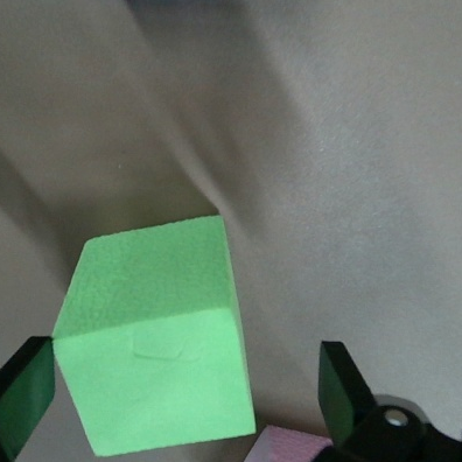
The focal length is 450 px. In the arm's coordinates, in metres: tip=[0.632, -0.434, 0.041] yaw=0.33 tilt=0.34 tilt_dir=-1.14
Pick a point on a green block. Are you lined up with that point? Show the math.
Green block: pixel (156, 344)
Spot straight below the gripper: (187, 362)
Offset right in the image ~ -0.009 m
Offset up in the image ~ 0.021 m
Image right, in the arm's axes = (cos(yaw), sin(yaw)) = (cos(0.33), sin(0.33)) = (0.946, 0.324)
Image up, in the arm's axes = (-sin(yaw), cos(yaw)) = (-0.324, 0.946)
Move = offset right * image right + offset up * image up = -0.009 * (0.946, 0.324) + 0.021 * (-0.324, 0.946) = (-0.015, 0.017) m
Goal = tip + move = (0.632, -0.434) + (-0.015, 0.017) = (0.617, -0.417) m
Distance to move = sqrt((-0.015)**2 + 0.017**2) = 0.023 m
Lined up (within 0.02 m)? 0.023 >= 0.02, so no
